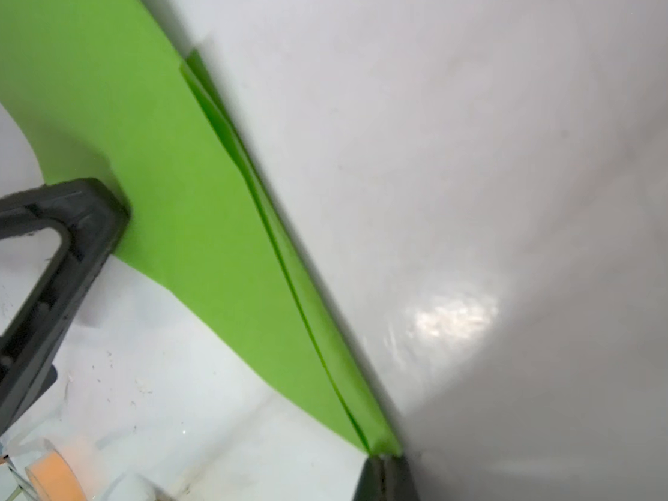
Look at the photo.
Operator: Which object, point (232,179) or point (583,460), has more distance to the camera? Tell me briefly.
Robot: Looking at point (232,179) and point (583,460), the one further back is point (232,179).
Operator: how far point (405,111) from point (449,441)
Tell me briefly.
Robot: Going straight from point (405,111) to point (449,441) covers 6cm.
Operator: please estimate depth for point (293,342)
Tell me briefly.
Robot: Point (293,342) has a depth from the camera of 10cm.
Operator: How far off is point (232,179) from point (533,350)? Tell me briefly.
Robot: The 3D distance between point (533,350) and point (232,179) comes to 7cm.
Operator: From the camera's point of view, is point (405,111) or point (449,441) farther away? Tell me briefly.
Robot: As for point (449,441) and point (405,111), the farther away is point (449,441).
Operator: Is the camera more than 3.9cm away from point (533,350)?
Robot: Yes.
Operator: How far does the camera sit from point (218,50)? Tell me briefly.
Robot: The camera is separated from point (218,50) by 8cm.
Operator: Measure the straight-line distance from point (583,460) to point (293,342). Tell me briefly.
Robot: The distance of point (583,460) from point (293,342) is about 6cm.
